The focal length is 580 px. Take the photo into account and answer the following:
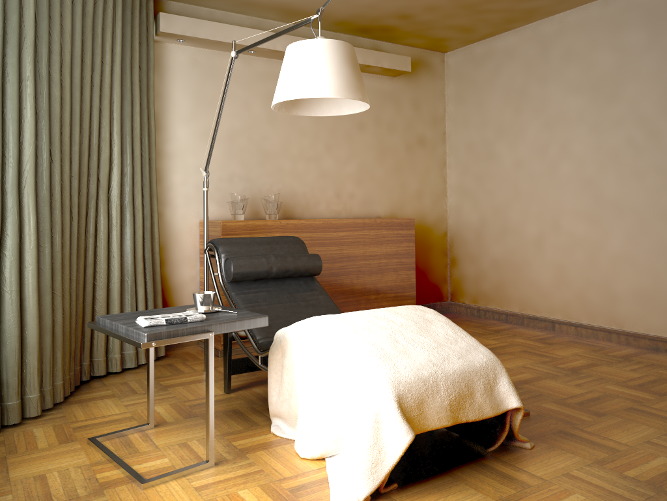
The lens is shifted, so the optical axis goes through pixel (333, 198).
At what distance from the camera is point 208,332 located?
213 centimetres

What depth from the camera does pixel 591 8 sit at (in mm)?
4252

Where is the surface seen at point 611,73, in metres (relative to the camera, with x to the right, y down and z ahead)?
(1.99, -0.89, 4.12)

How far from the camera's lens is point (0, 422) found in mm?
2526

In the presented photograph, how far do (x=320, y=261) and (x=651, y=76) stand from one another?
258 centimetres

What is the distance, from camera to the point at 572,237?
4.38 meters

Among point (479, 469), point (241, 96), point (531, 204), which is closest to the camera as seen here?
point (479, 469)

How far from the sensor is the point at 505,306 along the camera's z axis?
16.1ft

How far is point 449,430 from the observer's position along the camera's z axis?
2429 millimetres

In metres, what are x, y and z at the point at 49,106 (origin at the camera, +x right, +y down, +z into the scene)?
(-1.41, -0.46, 2.86)

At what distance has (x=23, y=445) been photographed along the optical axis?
234 cm

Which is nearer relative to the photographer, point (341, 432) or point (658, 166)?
point (341, 432)

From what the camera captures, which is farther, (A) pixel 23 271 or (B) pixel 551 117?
(B) pixel 551 117

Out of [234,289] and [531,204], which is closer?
[234,289]

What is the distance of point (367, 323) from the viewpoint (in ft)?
7.49

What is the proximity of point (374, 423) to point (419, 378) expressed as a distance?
0.74 feet

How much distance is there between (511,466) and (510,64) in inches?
142

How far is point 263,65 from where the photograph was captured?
14.8ft

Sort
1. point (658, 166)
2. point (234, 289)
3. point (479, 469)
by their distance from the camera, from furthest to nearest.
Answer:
point (658, 166), point (234, 289), point (479, 469)

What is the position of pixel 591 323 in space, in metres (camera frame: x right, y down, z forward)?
(1.90, 0.92, 4.24)

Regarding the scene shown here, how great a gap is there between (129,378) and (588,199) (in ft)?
11.0

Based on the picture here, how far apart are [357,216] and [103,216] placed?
2.23 m

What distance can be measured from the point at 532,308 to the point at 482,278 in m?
0.57
